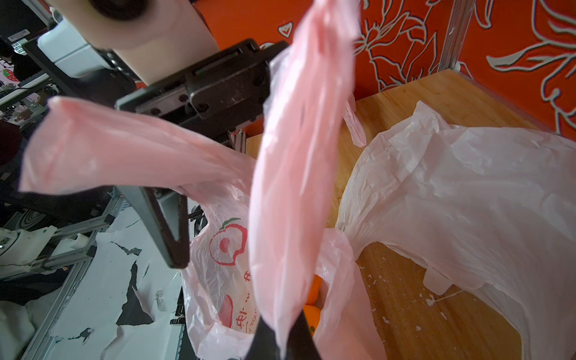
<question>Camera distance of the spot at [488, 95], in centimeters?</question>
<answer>54.1 cm.</answer>
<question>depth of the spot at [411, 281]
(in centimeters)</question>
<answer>35.0 cm.</answer>
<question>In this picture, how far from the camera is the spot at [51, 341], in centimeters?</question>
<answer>49.7 cm.</answer>
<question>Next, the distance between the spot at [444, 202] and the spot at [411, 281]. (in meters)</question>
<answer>0.161 m.</answer>
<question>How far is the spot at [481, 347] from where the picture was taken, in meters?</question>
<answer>0.282 m.</answer>
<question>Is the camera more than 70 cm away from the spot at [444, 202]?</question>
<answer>No.</answer>
